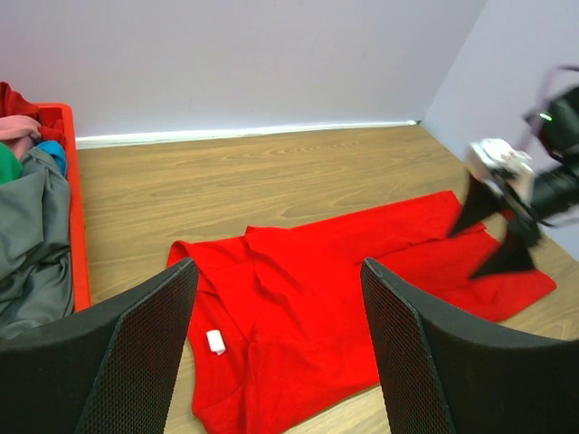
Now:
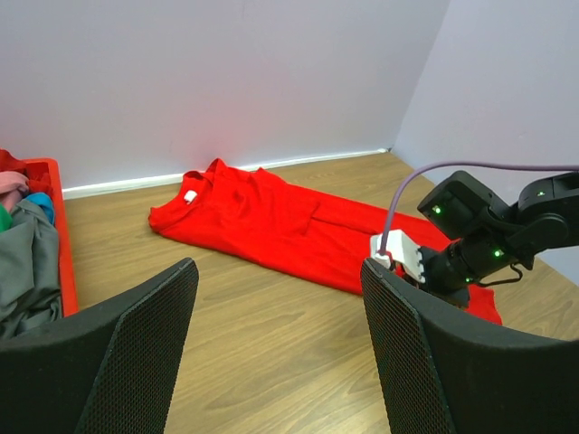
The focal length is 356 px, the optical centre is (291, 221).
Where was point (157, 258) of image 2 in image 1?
[171, 219]
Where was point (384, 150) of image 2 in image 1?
[414, 122]
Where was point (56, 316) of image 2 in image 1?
[65, 274]
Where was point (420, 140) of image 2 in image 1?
[454, 115]
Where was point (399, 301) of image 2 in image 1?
on the gripper
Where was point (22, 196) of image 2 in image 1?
[33, 143]
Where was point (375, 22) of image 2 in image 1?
out of view
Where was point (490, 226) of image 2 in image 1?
moved
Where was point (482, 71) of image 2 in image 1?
[536, 43]
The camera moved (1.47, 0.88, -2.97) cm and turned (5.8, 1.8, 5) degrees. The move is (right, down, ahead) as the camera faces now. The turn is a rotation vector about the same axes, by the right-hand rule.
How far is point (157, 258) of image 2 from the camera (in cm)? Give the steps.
Same point in image 1: (171, 219)
Lens distortion: small
Corrected for the turn = (171, 219) rotated by (-5.8, -1.8, -5) degrees = (160, 266)
Disparity in y = 266 - 258 = 8 px, too small to triangulate
Depth: about 56.6 cm
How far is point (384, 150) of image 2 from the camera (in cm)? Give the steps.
Same point in image 1: (414, 122)
Lens distortion: small
Corrected for the turn = (414, 122) rotated by (-5.8, -1.8, -5) degrees = (392, 151)
Disparity in x = 392 - 384 = 8 px, too small to triangulate
Depth: about 107.5 cm
